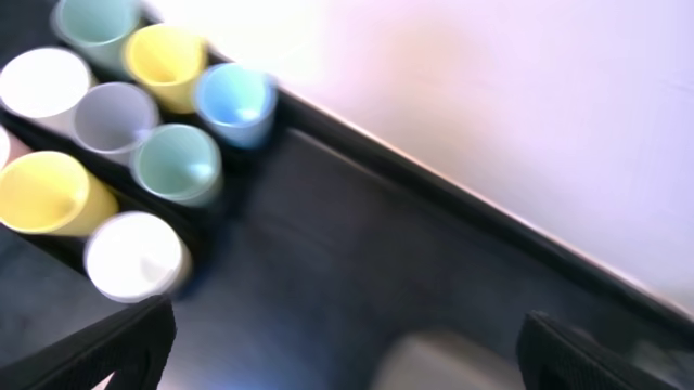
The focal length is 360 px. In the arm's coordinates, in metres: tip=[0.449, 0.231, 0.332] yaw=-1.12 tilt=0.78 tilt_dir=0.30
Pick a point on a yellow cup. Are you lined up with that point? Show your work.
Yellow cup: pixel (56, 200)
Spot straight below the gripper: (304, 304)
Offset right in the image ≈ -0.239 m
Offset up in the image ≈ 0.088 m
Image right, in the arm's axes = (cos(yaw), sin(yaw)) = (cos(-1.12), sin(-1.12)) = (0.436, -0.900)
Image up, in the arm's axes = (-sin(yaw), cos(yaw)) = (0.900, 0.436)
Move = offset right × image right + offset up × image up = -0.239 × (0.436, -0.900) + 0.088 × (0.900, 0.436) = (-0.025, 0.253) m
Goal = tip + move = (0.449, 0.231) + (-0.025, 0.253) = (0.424, 0.484) m
Length of the move = √((-0.025)² + 0.253²) = 0.254 m
Lined up (within 0.02 m)? 0.254 ≥ 0.02, so no
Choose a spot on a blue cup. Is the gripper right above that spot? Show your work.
Blue cup: pixel (234, 90)
Spot straight below the gripper: (304, 304)
Offset right in the image ≈ -0.087 m
Offset up in the image ≈ 0.211 m
Image right, in the arm's axes = (cos(yaw), sin(yaw)) = (cos(-1.12), sin(-1.12)) = (0.436, -0.900)
Image up, in the arm's axes = (-sin(yaw), cos(yaw)) = (0.900, 0.436)
Move = offset right × image right + offset up × image up = -0.087 × (0.436, -0.900) + 0.211 × (0.900, 0.436) = (0.152, 0.170) m
Goal = tip + move = (0.449, 0.231) + (0.152, 0.170) = (0.601, 0.401) m
Length of the move = √(0.152² + 0.170²) = 0.228 m
Lined up (within 0.02 m)? 0.228 ≥ 0.02, so no
